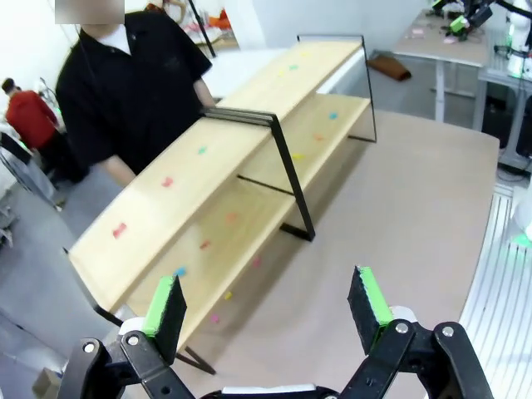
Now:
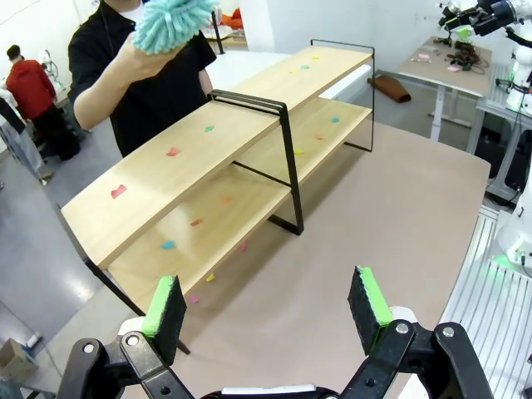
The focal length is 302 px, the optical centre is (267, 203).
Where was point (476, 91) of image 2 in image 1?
[475, 62]
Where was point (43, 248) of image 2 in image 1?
[65, 275]
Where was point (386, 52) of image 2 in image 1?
[378, 33]
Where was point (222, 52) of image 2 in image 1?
[214, 56]
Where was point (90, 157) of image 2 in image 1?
[102, 176]
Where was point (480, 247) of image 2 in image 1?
[497, 229]
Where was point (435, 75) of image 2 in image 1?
[432, 49]
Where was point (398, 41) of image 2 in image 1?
[390, 19]
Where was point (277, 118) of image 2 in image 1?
[268, 130]
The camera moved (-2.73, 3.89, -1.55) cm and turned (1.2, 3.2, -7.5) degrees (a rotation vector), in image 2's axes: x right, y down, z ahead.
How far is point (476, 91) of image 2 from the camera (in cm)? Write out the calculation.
In image 1: (475, 62)
Lens distortion: too large to triangulate
Depth: about 138.0 cm
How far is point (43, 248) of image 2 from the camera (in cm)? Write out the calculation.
In image 1: (65, 275)
Lens distortion: too large to triangulate
Depth: about 214.3 cm
